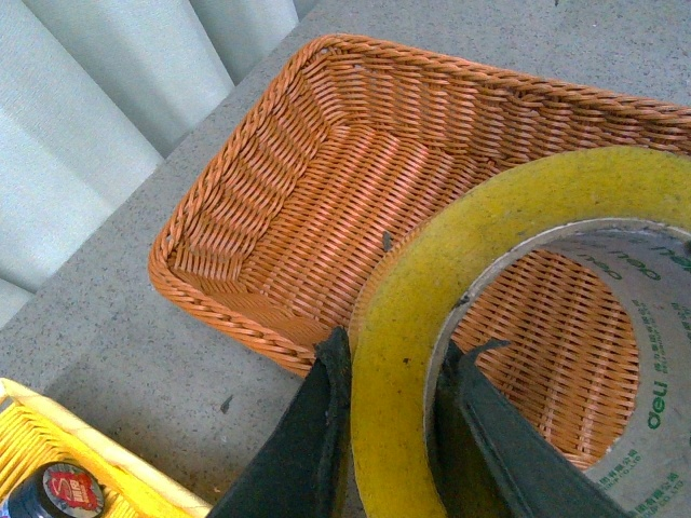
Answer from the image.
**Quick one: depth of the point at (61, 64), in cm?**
Close to 31.3cm.

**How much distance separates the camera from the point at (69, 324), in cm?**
The point at (69, 324) sits about 34.3cm away.

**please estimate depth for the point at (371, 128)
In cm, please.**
The camera is 36.2cm from the point at (371, 128).

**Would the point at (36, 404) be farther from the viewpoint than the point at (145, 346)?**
no

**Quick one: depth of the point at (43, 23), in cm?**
Close to 30.6cm.

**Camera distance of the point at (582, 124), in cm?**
About 27.4cm from the camera.

